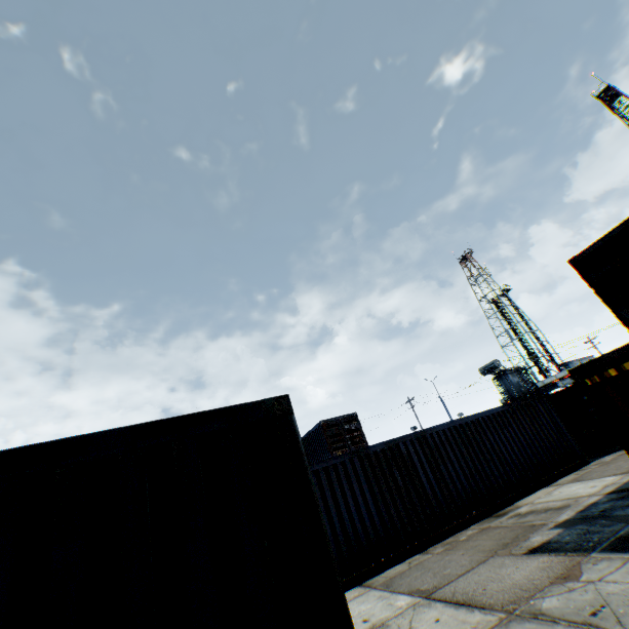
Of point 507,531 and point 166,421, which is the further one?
point 507,531

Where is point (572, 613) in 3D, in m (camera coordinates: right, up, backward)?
(3.15, -3.68, -3.98)

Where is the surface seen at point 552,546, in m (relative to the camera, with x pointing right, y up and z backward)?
(4.53, -4.46, -6.20)

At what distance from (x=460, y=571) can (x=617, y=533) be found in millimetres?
2885

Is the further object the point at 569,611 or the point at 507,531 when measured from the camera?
the point at 507,531

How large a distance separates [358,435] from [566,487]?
1120 centimetres

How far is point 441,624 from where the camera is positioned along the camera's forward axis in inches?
189

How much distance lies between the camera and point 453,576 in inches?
256

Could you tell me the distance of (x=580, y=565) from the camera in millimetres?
5074

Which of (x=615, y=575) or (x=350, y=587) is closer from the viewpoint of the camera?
(x=615, y=575)

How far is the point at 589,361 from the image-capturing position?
8808 mm

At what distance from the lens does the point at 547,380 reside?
170 ft

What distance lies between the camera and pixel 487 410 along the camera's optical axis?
1281 cm

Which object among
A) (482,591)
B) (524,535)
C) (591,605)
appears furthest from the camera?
(524,535)

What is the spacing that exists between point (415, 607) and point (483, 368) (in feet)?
85.3

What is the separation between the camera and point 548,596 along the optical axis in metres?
4.52

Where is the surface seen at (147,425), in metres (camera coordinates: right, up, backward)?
(-1.30, -0.88, -2.53)

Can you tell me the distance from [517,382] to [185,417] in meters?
31.2

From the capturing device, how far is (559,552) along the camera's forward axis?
582 cm

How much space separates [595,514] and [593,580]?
3.44 meters

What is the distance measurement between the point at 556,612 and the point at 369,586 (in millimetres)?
4807

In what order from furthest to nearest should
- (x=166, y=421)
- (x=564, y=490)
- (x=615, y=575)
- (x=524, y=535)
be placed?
(x=564, y=490)
(x=524, y=535)
(x=615, y=575)
(x=166, y=421)

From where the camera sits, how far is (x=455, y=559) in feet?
24.3
